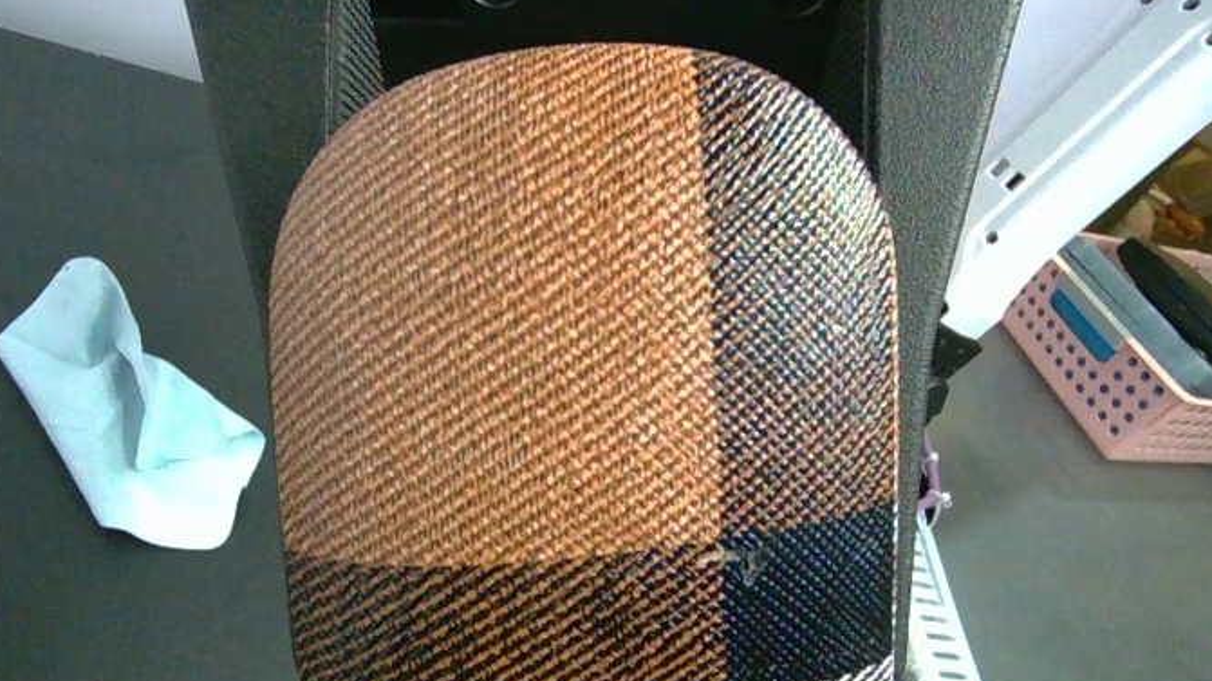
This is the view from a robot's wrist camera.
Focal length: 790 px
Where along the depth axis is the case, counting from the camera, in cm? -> 6.7 cm
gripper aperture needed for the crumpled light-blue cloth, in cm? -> 6.8 cm
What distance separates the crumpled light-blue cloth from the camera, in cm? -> 35.9 cm
